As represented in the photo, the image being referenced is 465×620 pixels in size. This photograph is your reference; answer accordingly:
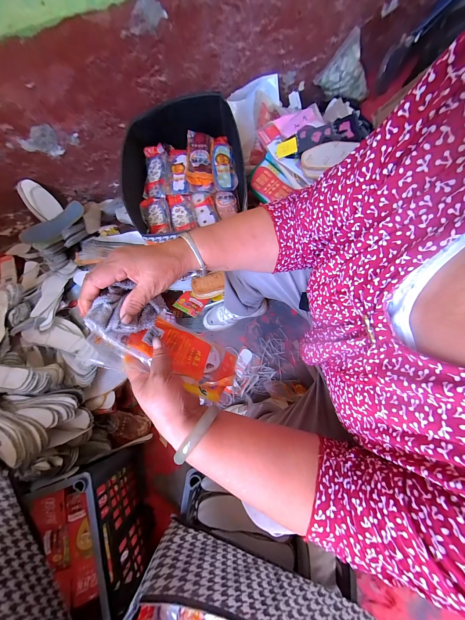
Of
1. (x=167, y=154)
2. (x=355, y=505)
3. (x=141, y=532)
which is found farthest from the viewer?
(x=167, y=154)

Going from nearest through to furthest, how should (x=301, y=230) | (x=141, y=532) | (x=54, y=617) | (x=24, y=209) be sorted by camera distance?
(x=301, y=230)
(x=54, y=617)
(x=141, y=532)
(x=24, y=209)

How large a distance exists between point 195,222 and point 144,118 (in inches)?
14.41

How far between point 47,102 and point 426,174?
1042 millimetres

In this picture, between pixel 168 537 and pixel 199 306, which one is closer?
pixel 168 537

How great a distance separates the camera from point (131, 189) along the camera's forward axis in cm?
66.6

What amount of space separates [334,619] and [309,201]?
61.9 cm

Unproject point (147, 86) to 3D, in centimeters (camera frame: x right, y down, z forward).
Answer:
(-29.6, -77.9, 78.4)

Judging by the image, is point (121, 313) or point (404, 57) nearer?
point (121, 313)

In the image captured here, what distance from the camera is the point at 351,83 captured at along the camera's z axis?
1045 mm

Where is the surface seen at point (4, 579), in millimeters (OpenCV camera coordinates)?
(-376, 444, 371)

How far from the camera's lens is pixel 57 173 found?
33.60 inches

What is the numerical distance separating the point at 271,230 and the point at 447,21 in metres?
1.453

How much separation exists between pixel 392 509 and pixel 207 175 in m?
0.846

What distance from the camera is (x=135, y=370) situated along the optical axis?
0.288 metres

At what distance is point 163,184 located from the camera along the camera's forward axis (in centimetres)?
73.9

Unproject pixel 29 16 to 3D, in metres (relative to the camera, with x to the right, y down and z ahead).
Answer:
(-0.520, -0.753, 0.576)

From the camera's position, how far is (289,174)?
24.02 inches

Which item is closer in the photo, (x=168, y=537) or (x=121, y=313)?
(x=121, y=313)

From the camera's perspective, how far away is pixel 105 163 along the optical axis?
36.00 inches

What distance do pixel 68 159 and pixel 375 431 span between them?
3.925 ft

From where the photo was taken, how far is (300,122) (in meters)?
0.598

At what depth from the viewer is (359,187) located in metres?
0.216
